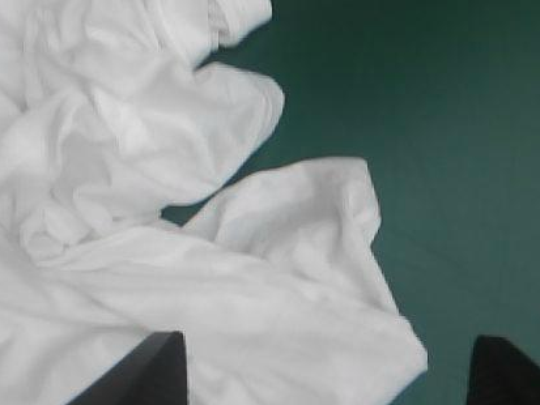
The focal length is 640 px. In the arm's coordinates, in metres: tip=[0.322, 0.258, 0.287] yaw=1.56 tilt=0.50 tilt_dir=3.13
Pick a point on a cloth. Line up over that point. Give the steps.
Cloth: at (67, 113)
Spot straight below the gripper: (319, 331)
Error right in the picture ≈ -0.119 m
Error up in the picture ≈ 0.098 m
Picture right, in the arm's axes = (cos(yaw), sin(yaw)) = (cos(1.56), sin(1.56)) = (0.011, 1.000)
Picture up, in the arm's axes = (-sin(yaw), cos(yaw)) = (-1.000, 0.011)
Move = error right × picture right + error up × picture up = -0.119 × (0.011, 1.000) + 0.098 × (-1.000, 0.011) = (-0.099, -0.118) m
Goal = tip + move = (0.322, 0.258) + (-0.099, -0.118) = (0.223, 0.140) m
Length of the move = √((-0.099)² + (-0.118)²) = 0.154 m
Lined up to begin with (within 0.02 m)? 0.154 ≥ 0.02, so no
